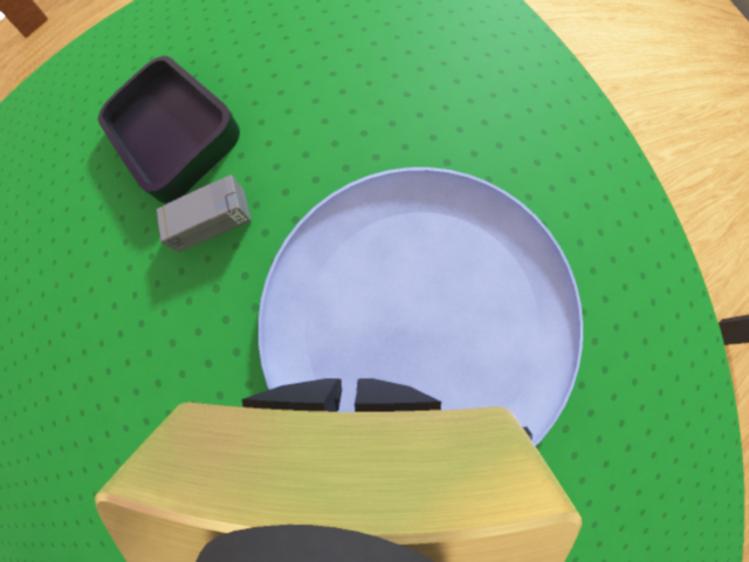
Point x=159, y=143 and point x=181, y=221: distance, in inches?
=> 3.2 inches.
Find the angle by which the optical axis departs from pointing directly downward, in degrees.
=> 11°.
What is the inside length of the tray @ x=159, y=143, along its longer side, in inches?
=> 4.4 inches.
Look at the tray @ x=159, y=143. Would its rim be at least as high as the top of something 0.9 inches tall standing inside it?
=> No.
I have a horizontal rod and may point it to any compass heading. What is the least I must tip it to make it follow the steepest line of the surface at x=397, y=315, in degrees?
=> 0°.
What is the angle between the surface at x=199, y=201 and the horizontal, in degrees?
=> 0°.
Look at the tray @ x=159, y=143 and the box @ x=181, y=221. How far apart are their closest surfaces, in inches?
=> 0.5 inches.
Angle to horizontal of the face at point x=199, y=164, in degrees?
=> 90°.
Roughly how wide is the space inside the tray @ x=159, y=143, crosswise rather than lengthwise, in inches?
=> 2.5 inches.
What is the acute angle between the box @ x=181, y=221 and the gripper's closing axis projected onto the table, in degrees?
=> 20°.
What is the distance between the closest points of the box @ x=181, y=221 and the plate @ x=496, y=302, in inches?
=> 1.2 inches.
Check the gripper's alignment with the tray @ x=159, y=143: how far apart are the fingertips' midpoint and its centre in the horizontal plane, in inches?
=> 8.5 inches.
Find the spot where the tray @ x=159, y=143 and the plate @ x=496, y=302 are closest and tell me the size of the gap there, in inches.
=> 3.1 inches.
